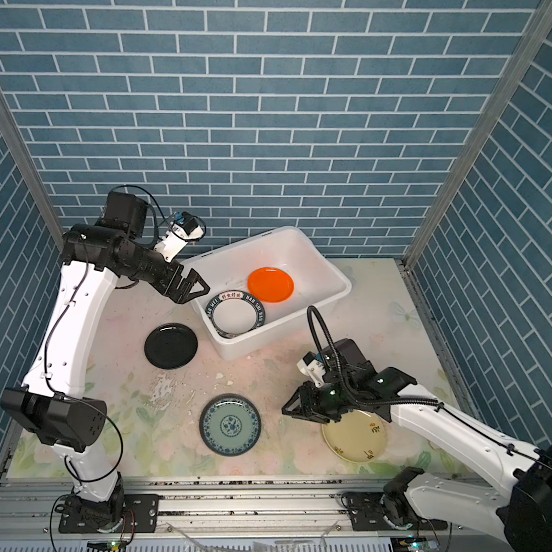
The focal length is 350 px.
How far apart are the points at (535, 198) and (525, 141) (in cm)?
14.1
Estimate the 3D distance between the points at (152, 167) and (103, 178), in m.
0.152
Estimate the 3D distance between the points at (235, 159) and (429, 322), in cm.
79.3
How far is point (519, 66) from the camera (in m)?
0.792
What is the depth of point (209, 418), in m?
0.879
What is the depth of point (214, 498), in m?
0.782
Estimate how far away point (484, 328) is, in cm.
91.3
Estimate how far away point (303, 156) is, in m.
0.975
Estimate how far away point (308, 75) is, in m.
0.816
